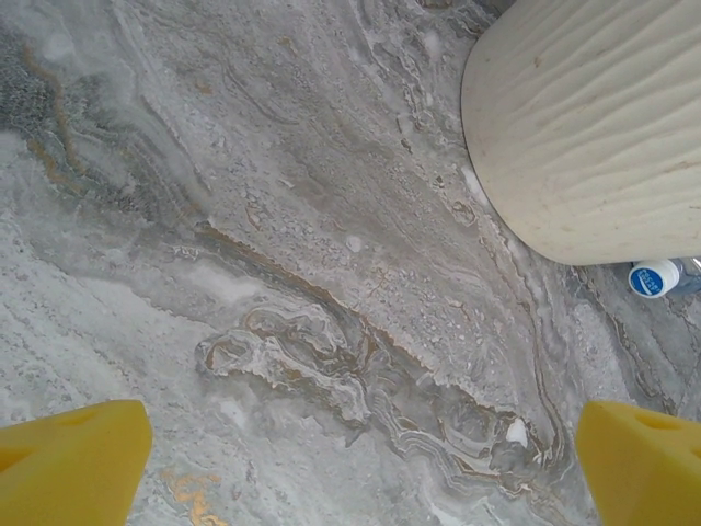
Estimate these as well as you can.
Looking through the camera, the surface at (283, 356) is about 23.1 cm away.
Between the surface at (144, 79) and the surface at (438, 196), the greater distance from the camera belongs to the surface at (438, 196).
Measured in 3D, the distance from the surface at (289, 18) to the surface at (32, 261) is 19.8 cm.
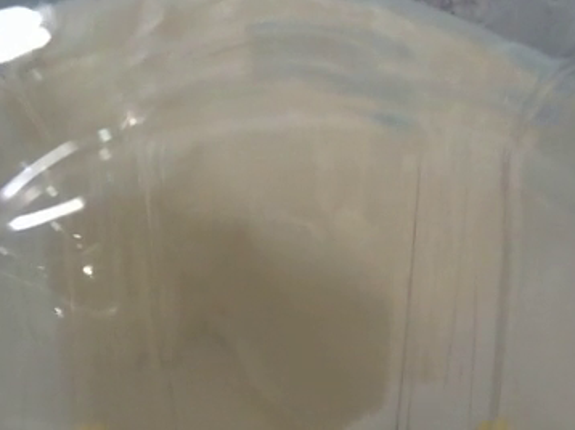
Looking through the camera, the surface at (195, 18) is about 28.7 cm away.
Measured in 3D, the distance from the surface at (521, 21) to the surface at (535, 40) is 1.2 cm.
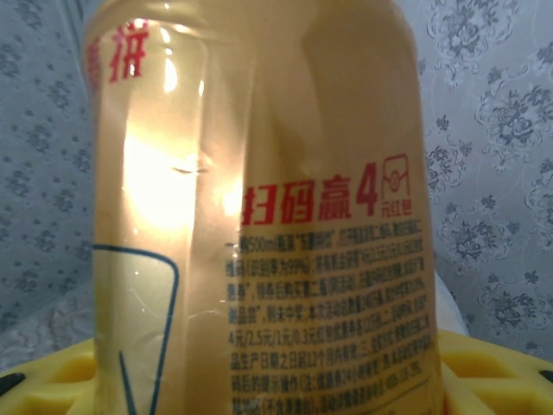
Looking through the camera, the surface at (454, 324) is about 24.6 cm away.
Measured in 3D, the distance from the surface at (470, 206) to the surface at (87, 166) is 67.9 cm.
